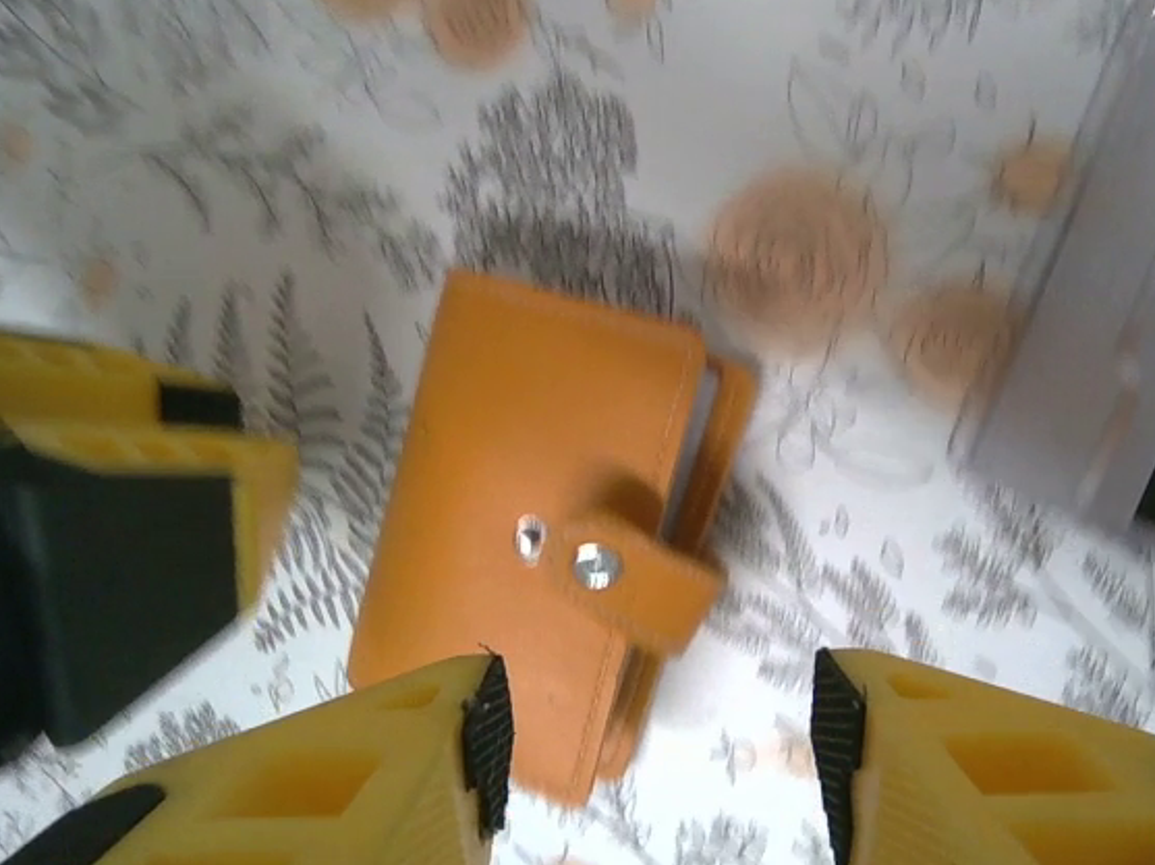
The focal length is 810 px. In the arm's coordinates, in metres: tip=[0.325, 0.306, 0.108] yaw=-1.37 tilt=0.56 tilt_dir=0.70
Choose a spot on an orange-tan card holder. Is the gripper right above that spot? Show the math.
Orange-tan card holder: at (525, 554)
Where the gripper would land: (779, 551)
Gap right in the picture ≈ -0.050 m
Gap up in the picture ≈ 0.002 m
Picture right, in the arm's axes = (cos(yaw), sin(yaw)) = (cos(-1.37), sin(-1.37)) = (0.199, -0.980)
Picture up, in the arm's axes = (-sin(yaw), cos(yaw)) = (0.980, 0.199)
Move = gap right × picture right + gap up × picture up = -0.050 × (0.199, -0.980) + 0.002 × (0.980, 0.199) = (-0.008, 0.049) m
New position = tip + move = (0.325, 0.306) + (-0.008, 0.049) = (0.317, 0.355) m
Distance to move = √((-0.008)² + 0.049²) = 0.050 m
Lined up (within 0.02 m)? 0.050 ≥ 0.02, so no
